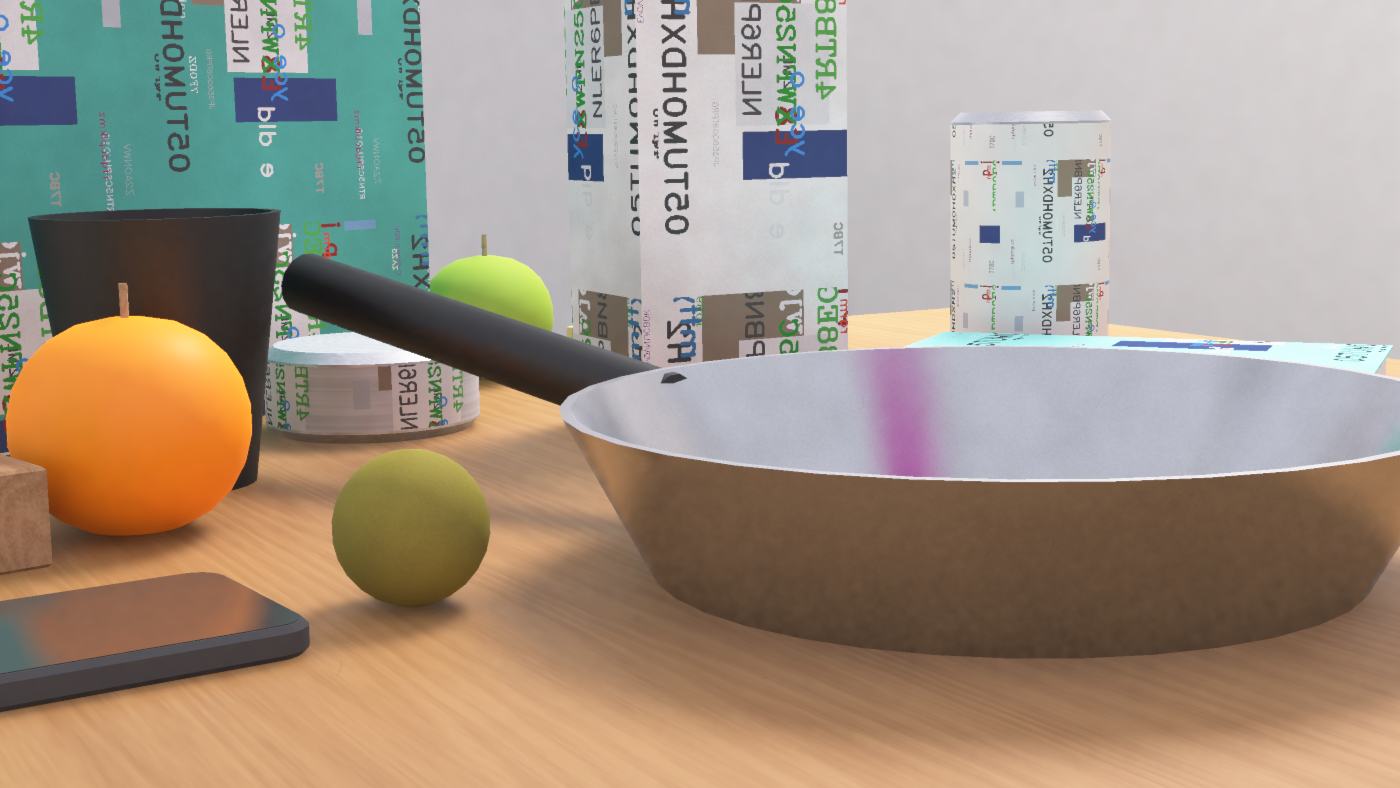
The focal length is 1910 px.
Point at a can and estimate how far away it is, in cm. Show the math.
Location: (1030, 222)
Edges: (950, 221), (1109, 223)
Apparent span = √((1109 - 950)² + (223 - 221)²) = 159 px
True span ≈ 6.5 cm
Distance from the camera = focal length · true span / apparent span = 1910 · 6.5 / 159 = 78.1 cm
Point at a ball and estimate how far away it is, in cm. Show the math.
Location: (410, 527)
Edges: (332, 528), (489, 528)
Apparent span = 489 - 332 = 157 px
True span ≈ 3.9 cm
Distance from the camera = focal length · true span / apparent span = 1910 · 3.9 / 157 = 47.4 cm
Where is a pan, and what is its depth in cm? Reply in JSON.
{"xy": [956, 532], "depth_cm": 41.0}
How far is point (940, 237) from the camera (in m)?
3.811
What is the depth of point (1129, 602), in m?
0.419
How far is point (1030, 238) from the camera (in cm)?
77.1
